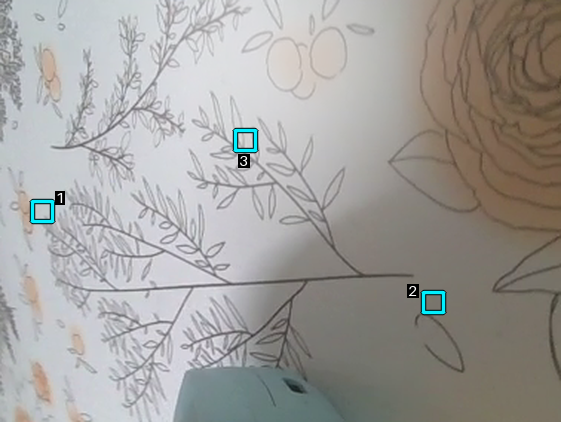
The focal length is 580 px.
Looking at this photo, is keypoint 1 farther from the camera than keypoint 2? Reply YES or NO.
YES
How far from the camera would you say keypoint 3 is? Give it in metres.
0.117 metres
